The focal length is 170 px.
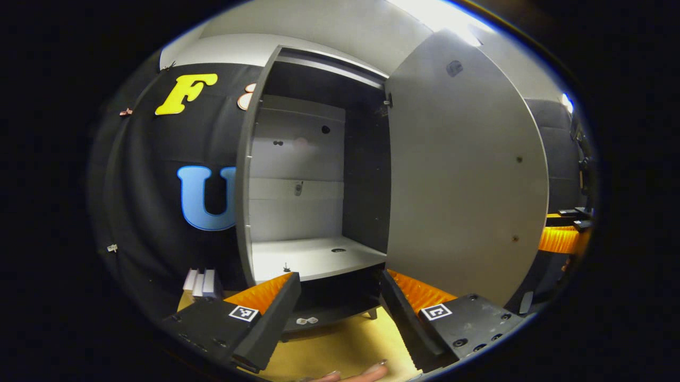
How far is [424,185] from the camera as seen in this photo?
0.344m

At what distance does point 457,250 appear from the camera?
262 millimetres

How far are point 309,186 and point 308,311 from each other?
1.620ft

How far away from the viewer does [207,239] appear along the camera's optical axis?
0.541 metres

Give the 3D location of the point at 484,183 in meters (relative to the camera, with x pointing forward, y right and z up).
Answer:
(0.221, 0.263, 0.022)

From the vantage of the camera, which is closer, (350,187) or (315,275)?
(315,275)

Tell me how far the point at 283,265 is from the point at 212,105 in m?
0.830

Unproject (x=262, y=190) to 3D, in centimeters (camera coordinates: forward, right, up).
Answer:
(53.4, -25.4, 1.2)

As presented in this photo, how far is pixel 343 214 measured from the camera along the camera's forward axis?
2.192ft

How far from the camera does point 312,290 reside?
532mm

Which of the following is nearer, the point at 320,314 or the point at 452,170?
the point at 452,170

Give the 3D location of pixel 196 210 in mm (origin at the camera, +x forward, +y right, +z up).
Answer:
(519, -581, -77)

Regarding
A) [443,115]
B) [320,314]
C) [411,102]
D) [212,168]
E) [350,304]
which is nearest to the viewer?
[443,115]

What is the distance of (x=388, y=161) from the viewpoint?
45.5cm

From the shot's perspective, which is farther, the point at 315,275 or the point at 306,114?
the point at 306,114

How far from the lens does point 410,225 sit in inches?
14.70

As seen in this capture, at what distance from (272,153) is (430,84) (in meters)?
0.546

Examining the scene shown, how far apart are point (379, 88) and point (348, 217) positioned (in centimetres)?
53.0

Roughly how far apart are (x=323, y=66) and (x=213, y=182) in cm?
63.0

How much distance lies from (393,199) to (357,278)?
372 millimetres

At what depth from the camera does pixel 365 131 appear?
544 millimetres

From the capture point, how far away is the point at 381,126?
475 millimetres

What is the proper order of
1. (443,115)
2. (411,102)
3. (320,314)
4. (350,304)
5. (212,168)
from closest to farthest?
1. (443,115)
2. (411,102)
3. (320,314)
4. (350,304)
5. (212,168)
